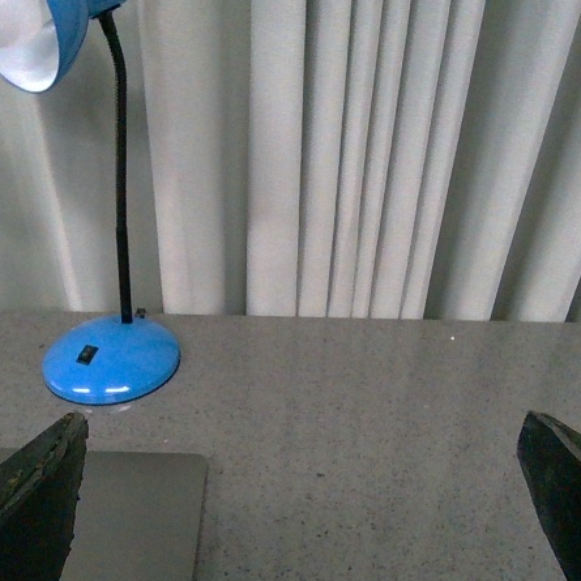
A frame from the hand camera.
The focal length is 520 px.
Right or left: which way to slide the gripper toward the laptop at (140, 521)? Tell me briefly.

For the laptop at (140, 521), it's left.

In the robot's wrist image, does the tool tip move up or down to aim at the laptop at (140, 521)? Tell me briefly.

The gripper should go down.

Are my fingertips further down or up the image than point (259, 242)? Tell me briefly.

In the image, the fingertips appear further down.

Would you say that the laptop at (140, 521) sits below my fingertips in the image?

Yes.

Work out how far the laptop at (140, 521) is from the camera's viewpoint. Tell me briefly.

The depth is 37.1 cm.

